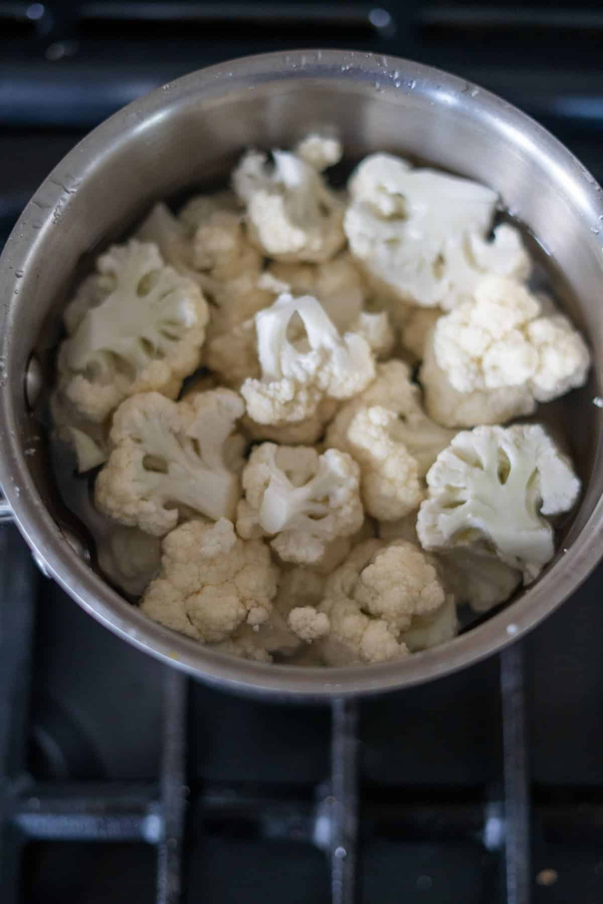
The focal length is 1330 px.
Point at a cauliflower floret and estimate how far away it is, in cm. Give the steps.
Location: (427, 231)
Endpoints: (349, 192), (522, 276)
Apparent size = √((522 − 349)² + (276 − 192)²) = 192 px
True size ≈ 5.7 cm
Distance = focal length × true size ÷ apparent size = 1330 × 5.7 ÷ 192 = 39.5 cm
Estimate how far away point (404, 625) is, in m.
0.360
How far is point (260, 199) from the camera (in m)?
0.387
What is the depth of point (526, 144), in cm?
36.3
